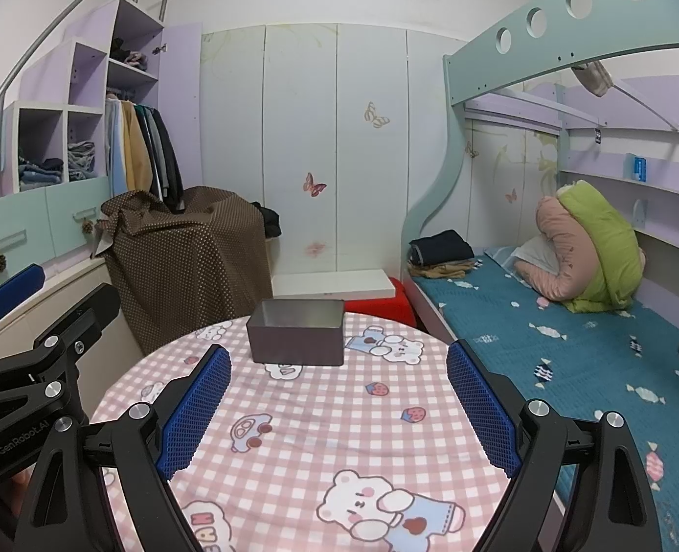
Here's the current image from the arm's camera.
- Which is nearer to the camera, would you say: the spot at <343, 327> or the spot at <200, 473>? Answer in JSON.
- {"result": "spot at <200, 473>"}
- The spot at <485, 261> is how far from the camera in cm? Answer in JSON.
- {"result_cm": 171.0}
- Need the farther of the spot at <319, 210> and the spot at <195, 231> from the camera. Answer in JSON.
- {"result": "spot at <319, 210>"}
- In terms of distance from the camera, does the spot at <576, 357> exceed the spot at <409, 353>? Answer in JSON.
- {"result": true}
- Now find how far the spot at <485, 261> is from the spot at <409, 353>. (Unit: cm) Answer in JSON.
- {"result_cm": 148.2}
